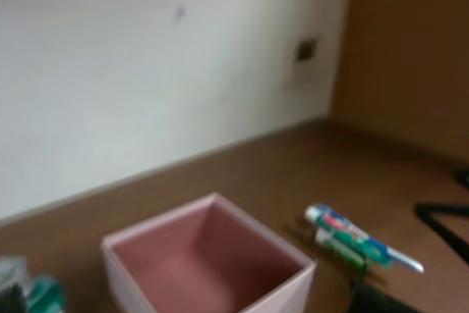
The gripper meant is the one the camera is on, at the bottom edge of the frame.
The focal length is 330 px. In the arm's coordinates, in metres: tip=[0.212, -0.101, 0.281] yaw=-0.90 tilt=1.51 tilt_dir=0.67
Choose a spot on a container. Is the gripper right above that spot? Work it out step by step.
Container: at (272, 305)
Spot straight below the gripper: below the picture
Gap right in the picture ~ 0.085 m
Gap up in the picture ~ 0.178 m
Picture right, in the arm's axes = (cos(yaw), sin(yaw)) = (cos(-0.90), sin(-0.90)) = (0.622, -0.783)
Picture up, in the arm's axes = (-sin(yaw), cos(yaw)) = (0.783, 0.622)
Move = gap right * picture right + gap up * picture up = 0.085 * (0.622, -0.783) + 0.178 * (0.783, 0.622) = (0.192, 0.044) m
Goal = tip + move = (0.212, -0.101) + (0.192, 0.044) = (0.404, -0.057) m
Length of the move = sqrt(0.192**2 + 0.044**2) = 0.197 m
Lined up (within 0.02 m)? 0.197 >= 0.02, so no
